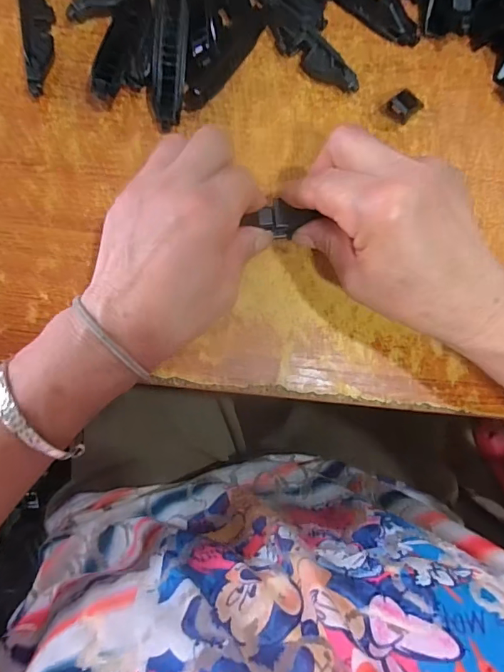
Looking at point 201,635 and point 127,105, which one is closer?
point 201,635

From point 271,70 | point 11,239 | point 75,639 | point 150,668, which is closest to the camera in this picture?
point 150,668

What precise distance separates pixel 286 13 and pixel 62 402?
11.45 inches

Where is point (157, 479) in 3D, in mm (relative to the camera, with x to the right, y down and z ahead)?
(-82, 123, 403)

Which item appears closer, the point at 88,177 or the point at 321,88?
the point at 88,177

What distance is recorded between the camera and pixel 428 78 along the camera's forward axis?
336 mm

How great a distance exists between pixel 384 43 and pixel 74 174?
236 mm

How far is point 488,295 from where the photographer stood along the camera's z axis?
0.234 metres

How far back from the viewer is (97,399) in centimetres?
23.6

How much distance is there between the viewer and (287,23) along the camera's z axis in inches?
12.54

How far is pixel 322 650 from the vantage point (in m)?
0.192

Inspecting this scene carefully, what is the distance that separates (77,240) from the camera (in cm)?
29.1

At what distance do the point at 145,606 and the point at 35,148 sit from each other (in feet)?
0.885

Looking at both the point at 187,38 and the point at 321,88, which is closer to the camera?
the point at 187,38

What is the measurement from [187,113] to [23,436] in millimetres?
225

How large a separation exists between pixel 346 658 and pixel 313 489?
0.596 feet

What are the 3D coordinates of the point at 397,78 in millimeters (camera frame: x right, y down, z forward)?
(103, -183, 333)

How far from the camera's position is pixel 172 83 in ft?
0.967

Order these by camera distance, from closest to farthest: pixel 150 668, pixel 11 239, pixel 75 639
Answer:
pixel 150 668 < pixel 75 639 < pixel 11 239

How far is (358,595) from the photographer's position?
0.211 meters

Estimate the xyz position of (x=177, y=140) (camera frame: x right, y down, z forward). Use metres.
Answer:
(-0.042, -0.108, 0.258)

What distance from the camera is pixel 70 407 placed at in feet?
0.749
